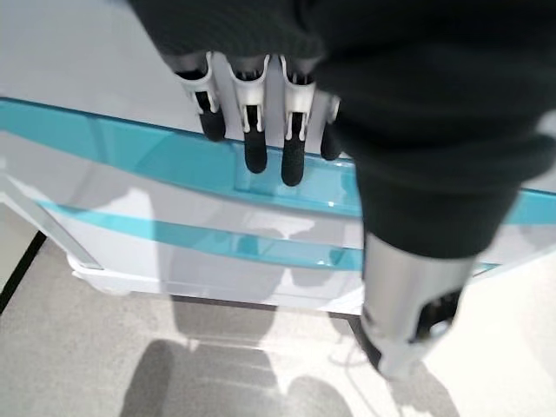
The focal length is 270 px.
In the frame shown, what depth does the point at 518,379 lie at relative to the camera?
0.536 m

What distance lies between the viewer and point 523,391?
0.523 m

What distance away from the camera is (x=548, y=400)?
1.705 ft

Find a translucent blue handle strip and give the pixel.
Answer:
[156, 157]

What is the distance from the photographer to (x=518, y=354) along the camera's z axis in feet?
1.860
